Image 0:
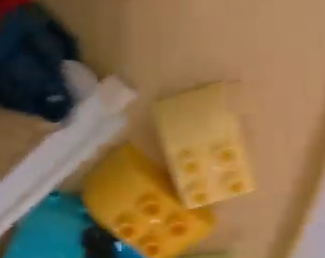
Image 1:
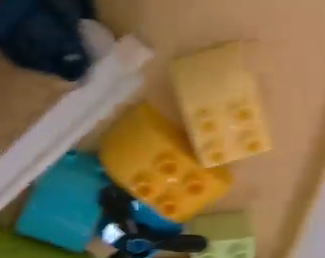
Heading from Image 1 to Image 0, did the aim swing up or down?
up
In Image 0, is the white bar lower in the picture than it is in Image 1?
yes
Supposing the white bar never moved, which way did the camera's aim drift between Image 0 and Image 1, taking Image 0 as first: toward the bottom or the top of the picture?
the bottom
